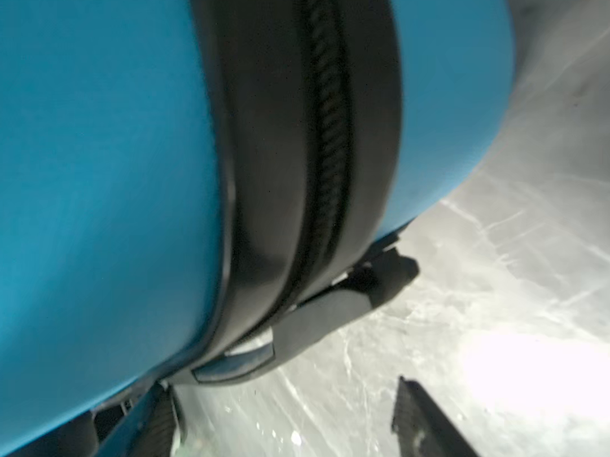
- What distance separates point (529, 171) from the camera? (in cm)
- 13.2 centimetres, roughly.
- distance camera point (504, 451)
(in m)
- 0.172 metres.
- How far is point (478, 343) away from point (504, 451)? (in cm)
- I get 4.3 centimetres.
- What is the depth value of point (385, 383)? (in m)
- Maybe 0.216 metres.
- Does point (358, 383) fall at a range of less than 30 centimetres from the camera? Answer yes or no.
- yes
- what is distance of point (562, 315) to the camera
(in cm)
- Estimated at 13.9 centimetres.
